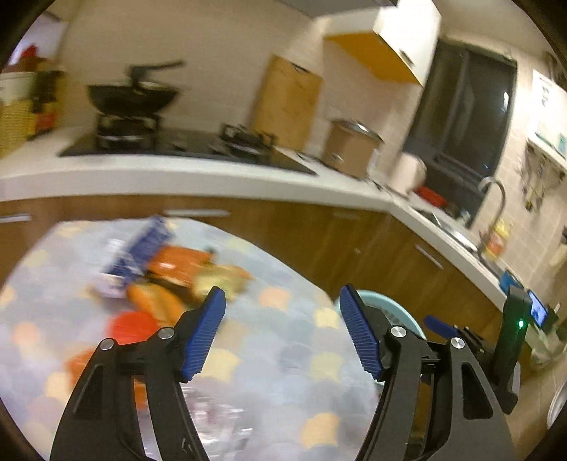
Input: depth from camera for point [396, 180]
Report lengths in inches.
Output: Approximately 41.0 in.
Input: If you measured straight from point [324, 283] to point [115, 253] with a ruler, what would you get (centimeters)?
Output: Estimated: 84.3 cm.
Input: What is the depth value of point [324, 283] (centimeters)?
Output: It's roughly 95.4 cm from the lens.
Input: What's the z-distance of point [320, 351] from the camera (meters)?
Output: Looks like 0.275 m.
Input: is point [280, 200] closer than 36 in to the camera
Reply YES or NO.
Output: YES
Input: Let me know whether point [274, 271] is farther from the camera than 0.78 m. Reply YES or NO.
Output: NO
